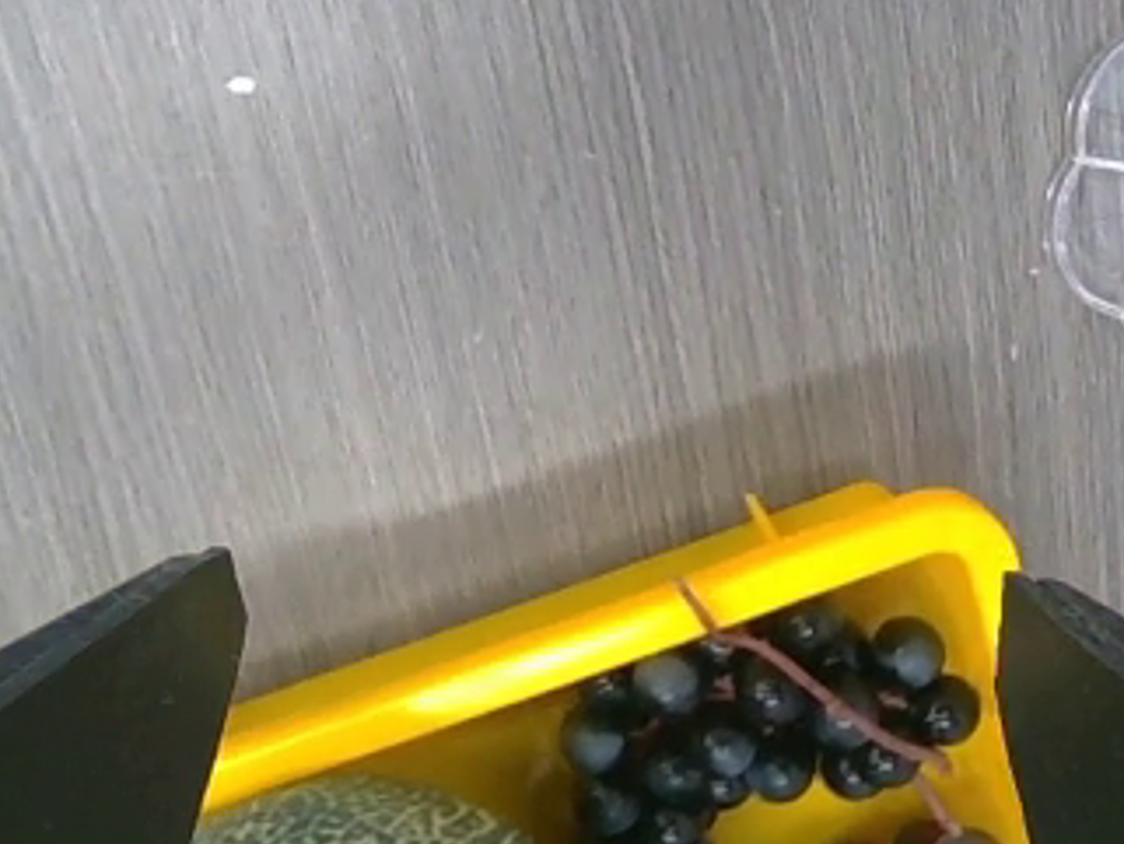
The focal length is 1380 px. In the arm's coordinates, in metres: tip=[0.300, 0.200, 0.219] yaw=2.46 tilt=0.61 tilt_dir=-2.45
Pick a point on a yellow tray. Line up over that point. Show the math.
Yellow tray: at (456, 709)
Where the gripper would land: (517, 287)
Gap right in the image ~ -0.018 m
Gap up in the image ~ -0.086 m
Image right, in the arm's axes = (cos(yaw), sin(yaw)) = (cos(2.46), sin(2.46)) = (-0.777, 0.630)
Image up, in the arm's axes = (-sin(yaw), cos(yaw)) = (-0.630, -0.777)
Move = gap right * image right + gap up * image up = -0.018 * (-0.777, 0.630) + (-0.086) * (-0.630, -0.777) = (0.068, 0.055) m
Goal = tip + move = (0.300, 0.200) + (0.068, 0.055) = (0.368, 0.255) m
Length of the move = sqrt(0.068**2 + 0.055**2) = 0.087 m
Lined up to begin with (within 0.02 m)? 0.087 >= 0.02, so no
